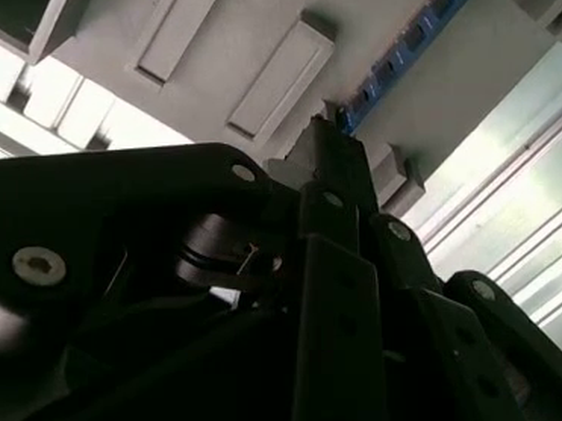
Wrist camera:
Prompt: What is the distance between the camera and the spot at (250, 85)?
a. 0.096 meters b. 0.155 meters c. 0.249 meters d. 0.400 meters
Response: c. 0.249 meters

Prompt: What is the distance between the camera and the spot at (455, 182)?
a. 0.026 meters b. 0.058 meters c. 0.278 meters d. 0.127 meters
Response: c. 0.278 meters

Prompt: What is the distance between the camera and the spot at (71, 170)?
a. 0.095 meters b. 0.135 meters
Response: a. 0.095 meters

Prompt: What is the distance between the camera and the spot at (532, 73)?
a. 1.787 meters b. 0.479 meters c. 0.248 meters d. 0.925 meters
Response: c. 0.248 meters

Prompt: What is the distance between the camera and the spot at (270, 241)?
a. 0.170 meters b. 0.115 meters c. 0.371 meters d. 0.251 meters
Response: b. 0.115 meters

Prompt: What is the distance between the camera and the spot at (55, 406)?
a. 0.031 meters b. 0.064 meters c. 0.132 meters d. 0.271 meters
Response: b. 0.064 meters

